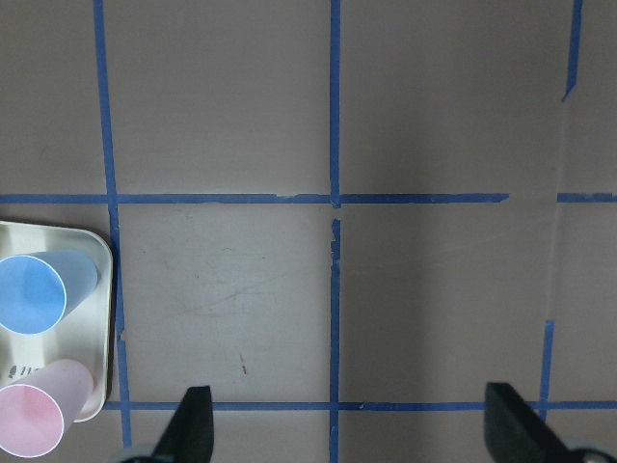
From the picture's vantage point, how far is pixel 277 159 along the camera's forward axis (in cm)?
47.5

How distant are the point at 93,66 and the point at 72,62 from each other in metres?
0.021

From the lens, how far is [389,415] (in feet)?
1.700

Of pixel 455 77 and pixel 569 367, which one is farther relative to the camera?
pixel 569 367

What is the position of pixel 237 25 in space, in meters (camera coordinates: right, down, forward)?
(-0.077, -0.209, 0.455)

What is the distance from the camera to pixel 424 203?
0.481 metres

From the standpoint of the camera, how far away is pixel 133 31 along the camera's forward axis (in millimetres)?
456

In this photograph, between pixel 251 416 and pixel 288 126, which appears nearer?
pixel 288 126

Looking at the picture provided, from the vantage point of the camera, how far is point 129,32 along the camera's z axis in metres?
0.456

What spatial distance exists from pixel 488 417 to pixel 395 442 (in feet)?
1.398

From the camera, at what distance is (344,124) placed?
1.538 ft

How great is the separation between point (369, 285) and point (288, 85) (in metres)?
0.231

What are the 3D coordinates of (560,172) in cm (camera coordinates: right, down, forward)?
(26.4, -6.2, 47.5)

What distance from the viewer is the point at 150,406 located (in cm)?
51.9

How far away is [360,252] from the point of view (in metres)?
0.489

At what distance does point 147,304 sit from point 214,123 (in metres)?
0.214
